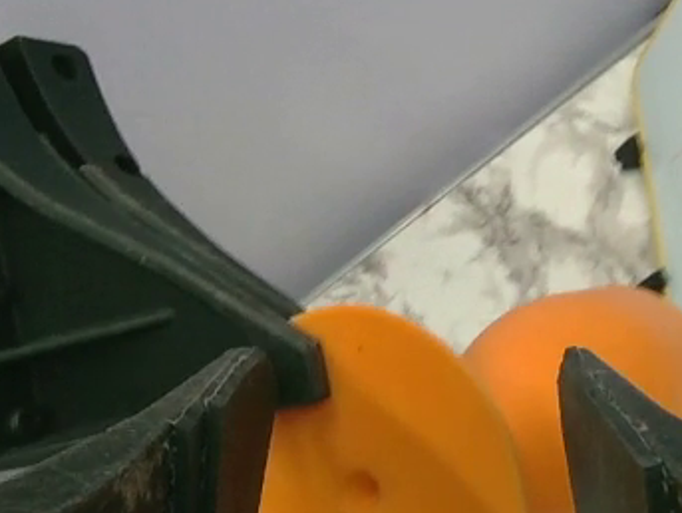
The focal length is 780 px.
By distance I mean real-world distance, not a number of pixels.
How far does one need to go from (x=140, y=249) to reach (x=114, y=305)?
0.01 meters

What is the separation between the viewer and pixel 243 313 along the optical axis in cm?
15.8

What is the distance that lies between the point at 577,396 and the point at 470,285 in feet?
1.97

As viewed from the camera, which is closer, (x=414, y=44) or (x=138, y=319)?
(x=138, y=319)

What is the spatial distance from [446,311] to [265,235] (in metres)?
0.20

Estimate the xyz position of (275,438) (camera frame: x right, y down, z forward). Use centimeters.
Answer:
(-1.3, 3.7, 16.1)

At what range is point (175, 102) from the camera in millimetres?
682

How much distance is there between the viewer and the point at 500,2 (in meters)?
0.76

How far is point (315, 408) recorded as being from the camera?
6.13 inches

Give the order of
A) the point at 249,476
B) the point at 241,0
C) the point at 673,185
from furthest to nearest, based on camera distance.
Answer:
the point at 241,0
the point at 673,185
the point at 249,476

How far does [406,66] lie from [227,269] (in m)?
0.62

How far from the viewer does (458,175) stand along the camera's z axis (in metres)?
0.84

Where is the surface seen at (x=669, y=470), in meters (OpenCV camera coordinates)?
(0.036, 0.023, 0.081)

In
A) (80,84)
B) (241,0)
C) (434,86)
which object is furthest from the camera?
(434,86)

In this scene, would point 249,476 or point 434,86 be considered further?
point 434,86

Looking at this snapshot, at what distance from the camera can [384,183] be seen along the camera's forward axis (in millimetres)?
821

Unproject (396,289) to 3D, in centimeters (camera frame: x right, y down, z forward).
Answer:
(5.5, 3.2, 76.1)

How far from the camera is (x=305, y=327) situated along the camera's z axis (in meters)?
0.16

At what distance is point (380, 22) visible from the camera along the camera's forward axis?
0.72 meters

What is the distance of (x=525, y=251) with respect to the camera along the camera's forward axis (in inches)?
27.87

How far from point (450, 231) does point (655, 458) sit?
2.263 ft

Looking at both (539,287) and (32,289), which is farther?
(539,287)

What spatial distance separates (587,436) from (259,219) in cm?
68.0
